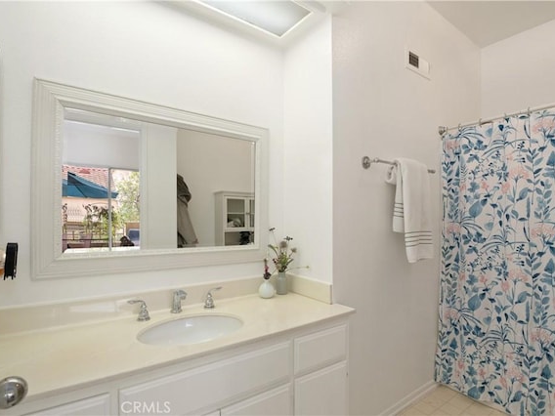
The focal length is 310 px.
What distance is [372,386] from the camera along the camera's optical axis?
1816 mm

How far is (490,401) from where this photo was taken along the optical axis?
1.98 m

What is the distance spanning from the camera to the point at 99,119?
4.65 feet

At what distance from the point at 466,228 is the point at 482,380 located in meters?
1.02

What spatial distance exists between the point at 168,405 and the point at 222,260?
79cm

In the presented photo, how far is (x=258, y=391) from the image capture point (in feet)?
3.99

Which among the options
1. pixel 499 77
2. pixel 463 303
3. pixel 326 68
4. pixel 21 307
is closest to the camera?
pixel 21 307

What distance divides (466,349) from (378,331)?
2.57 feet

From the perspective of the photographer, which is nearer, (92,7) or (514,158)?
(92,7)

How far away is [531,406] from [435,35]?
253 cm

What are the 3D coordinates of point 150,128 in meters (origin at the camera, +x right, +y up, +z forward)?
(-0.63, 0.40, 1.54)

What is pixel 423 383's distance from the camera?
2.15m

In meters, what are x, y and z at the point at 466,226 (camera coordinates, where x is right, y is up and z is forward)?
(1.33, -0.13, 2.11)

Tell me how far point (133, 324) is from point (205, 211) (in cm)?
65

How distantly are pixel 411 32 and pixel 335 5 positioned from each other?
766 millimetres

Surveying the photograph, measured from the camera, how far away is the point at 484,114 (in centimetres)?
262

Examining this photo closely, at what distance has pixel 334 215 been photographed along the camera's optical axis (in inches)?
64.4

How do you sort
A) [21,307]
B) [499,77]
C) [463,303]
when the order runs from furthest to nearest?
[499,77] → [463,303] → [21,307]

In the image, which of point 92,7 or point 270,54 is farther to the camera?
point 270,54

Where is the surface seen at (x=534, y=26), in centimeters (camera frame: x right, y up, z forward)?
(203, 143, 235)

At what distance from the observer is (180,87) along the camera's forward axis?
5.32 feet

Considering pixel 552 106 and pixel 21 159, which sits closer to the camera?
pixel 21 159

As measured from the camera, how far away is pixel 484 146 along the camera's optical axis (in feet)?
6.64
